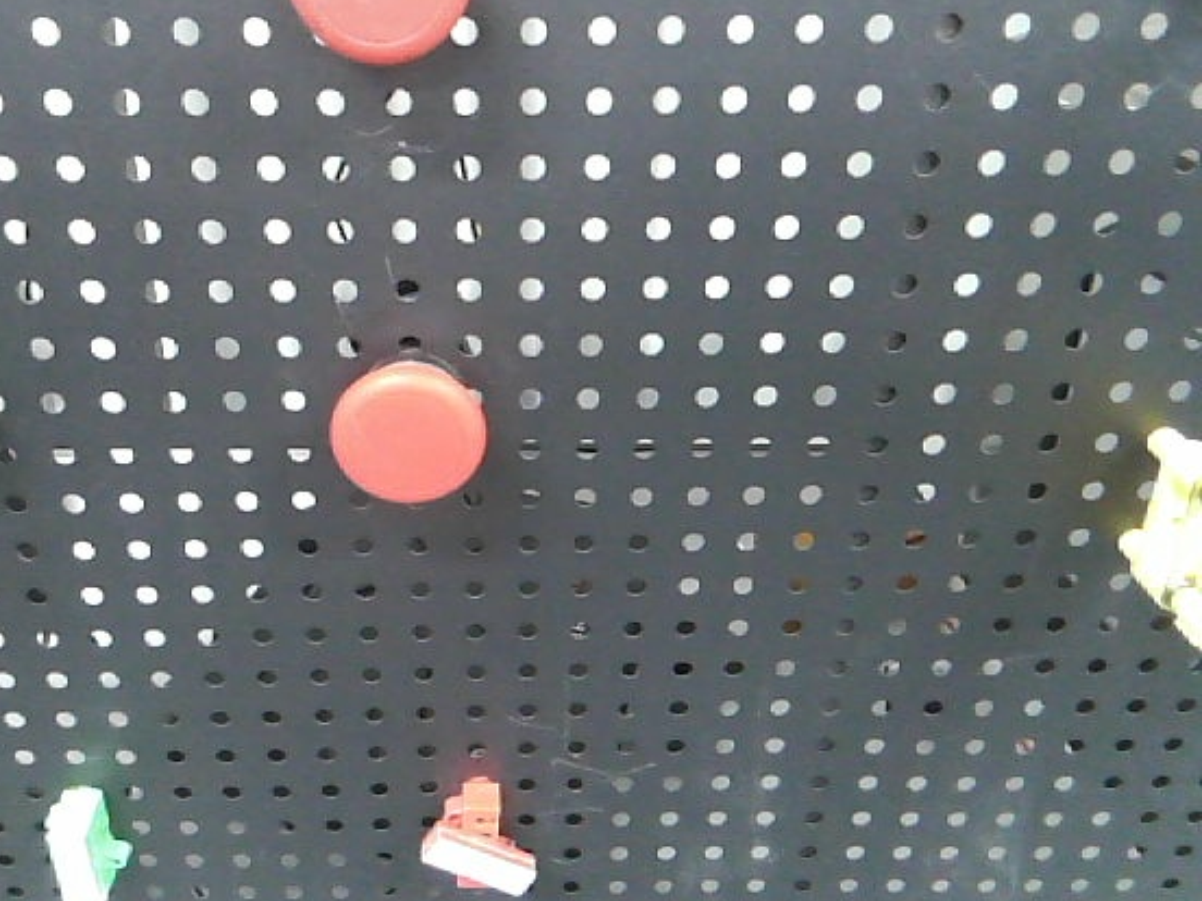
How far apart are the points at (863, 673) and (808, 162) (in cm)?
16.4
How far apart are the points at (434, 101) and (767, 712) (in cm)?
21.6
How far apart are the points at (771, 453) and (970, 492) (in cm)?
6.0
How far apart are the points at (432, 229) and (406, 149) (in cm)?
2.1
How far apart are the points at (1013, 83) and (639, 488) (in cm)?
13.7
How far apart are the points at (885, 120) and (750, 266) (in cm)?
4.6
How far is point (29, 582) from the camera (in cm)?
31.2
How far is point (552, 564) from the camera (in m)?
0.31
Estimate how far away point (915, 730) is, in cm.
34.2
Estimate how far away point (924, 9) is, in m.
0.24
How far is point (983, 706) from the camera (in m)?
0.34
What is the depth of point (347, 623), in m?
0.32
